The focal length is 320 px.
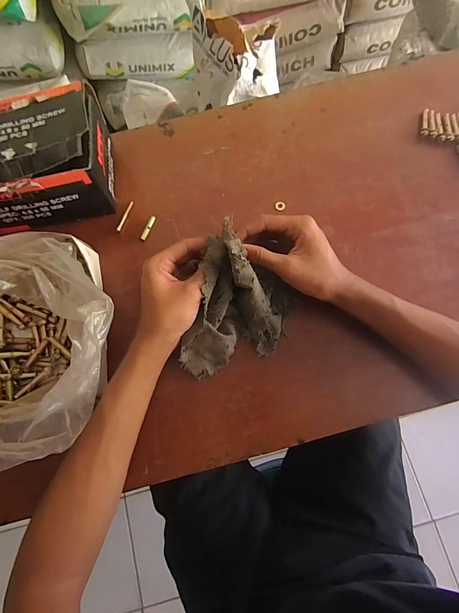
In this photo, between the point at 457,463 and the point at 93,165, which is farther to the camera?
the point at 457,463

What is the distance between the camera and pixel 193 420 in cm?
37.9

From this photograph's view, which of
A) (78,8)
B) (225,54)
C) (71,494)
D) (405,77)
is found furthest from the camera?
(78,8)

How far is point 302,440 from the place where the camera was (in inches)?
14.56

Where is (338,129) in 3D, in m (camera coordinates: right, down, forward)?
(0.160, -0.260, 0.474)

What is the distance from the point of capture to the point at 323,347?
0.393 m

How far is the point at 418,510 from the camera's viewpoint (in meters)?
0.965

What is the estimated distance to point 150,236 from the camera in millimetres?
440

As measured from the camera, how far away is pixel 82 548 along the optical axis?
303mm

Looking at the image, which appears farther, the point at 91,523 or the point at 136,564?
the point at 136,564

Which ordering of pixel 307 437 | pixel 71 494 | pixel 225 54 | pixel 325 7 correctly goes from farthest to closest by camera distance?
pixel 325 7, pixel 225 54, pixel 307 437, pixel 71 494

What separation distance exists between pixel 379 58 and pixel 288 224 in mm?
1201

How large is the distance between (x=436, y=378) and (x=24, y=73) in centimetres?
112.5

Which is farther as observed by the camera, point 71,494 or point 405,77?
point 405,77

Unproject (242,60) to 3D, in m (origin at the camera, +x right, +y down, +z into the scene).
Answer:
(0.024, -0.461, 0.602)

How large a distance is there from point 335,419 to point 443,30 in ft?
3.043

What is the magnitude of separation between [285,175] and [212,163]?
0.106m

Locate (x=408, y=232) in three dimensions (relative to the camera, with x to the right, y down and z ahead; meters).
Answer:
(0.241, -0.099, 0.432)

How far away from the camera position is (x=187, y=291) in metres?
0.342

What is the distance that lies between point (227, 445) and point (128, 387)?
0.134 m

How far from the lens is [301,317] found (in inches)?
15.74

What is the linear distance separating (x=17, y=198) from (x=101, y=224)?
0.098 metres

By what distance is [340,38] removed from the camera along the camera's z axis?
1.044 metres
